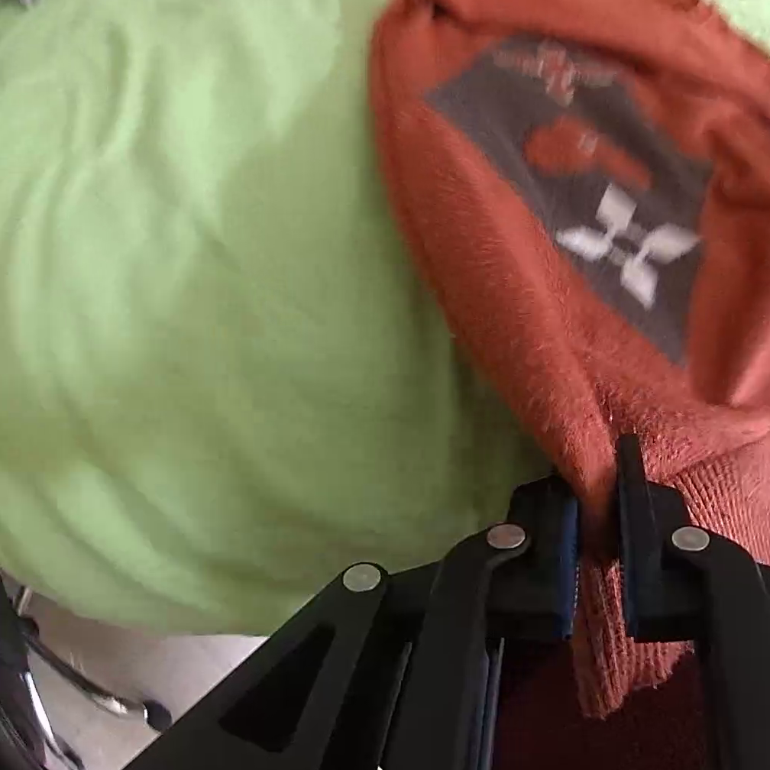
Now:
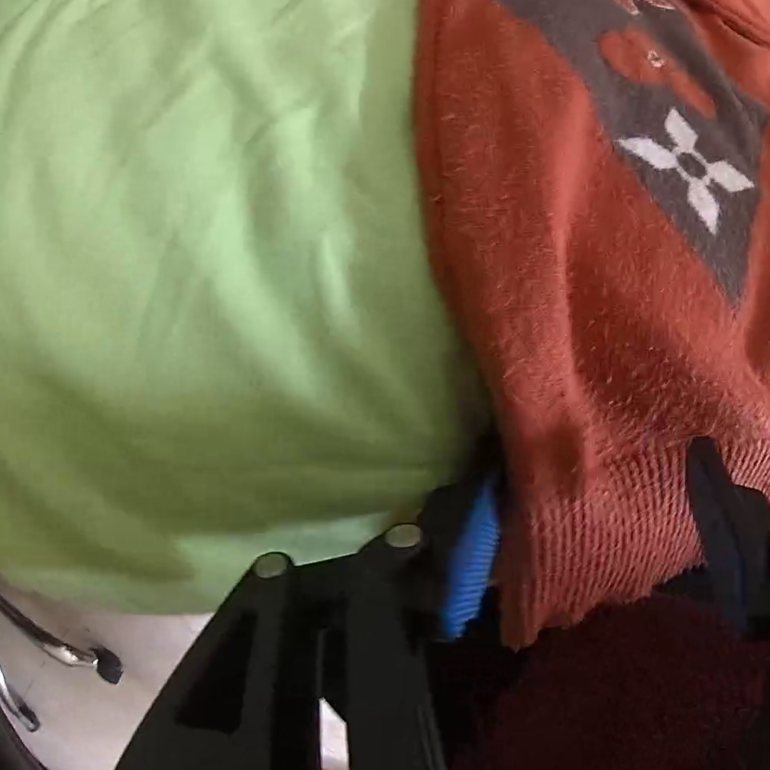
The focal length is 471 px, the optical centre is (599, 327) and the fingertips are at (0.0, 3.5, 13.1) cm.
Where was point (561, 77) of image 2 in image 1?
[494, 187]
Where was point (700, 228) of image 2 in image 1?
[635, 306]
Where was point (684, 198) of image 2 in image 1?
[618, 281]
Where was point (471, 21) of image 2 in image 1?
[411, 147]
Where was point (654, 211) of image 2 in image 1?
[591, 299]
